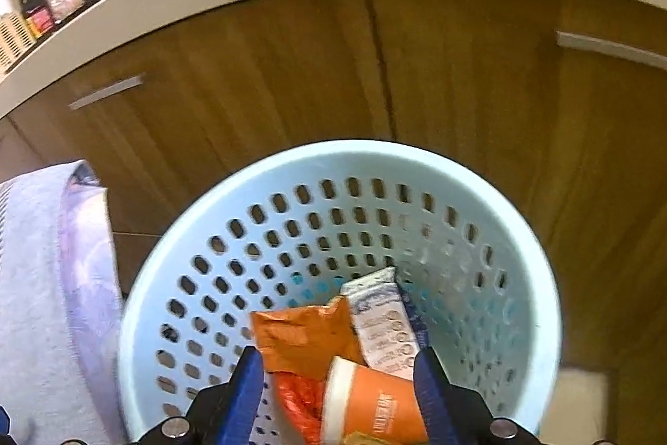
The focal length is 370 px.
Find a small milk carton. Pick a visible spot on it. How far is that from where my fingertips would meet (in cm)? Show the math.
Where the fingertips would meet: at (344, 371), depth ≈ 12.9 cm
Small milk carton: at (385, 323), depth ≈ 33.6 cm
Forward = object depth - fingertip depth = 33.6 - 12.9 = 20.7 cm
Right of the fingertips ≈ 3.9 cm
Down from the fingertips ≈ 1.3 cm
Distance = sqrt(forward^2 + right^2 + down^2) = sqrt(20.7^2 + 3.9^2 + 1.3^2) = 21.1 cm
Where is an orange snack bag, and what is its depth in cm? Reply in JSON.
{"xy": [295, 341], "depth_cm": 34.7}
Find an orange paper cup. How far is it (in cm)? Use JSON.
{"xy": [373, 407], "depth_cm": 30.6}
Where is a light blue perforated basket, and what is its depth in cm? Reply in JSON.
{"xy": [492, 215], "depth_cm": 20.8}
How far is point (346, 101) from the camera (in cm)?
29.2
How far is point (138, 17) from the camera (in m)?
0.22
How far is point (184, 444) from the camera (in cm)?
7.1
